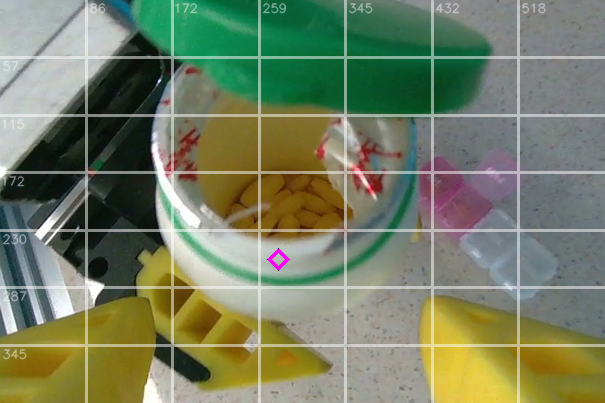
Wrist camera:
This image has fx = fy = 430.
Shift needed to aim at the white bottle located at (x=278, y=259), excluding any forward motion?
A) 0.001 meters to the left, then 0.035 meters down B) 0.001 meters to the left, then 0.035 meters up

B

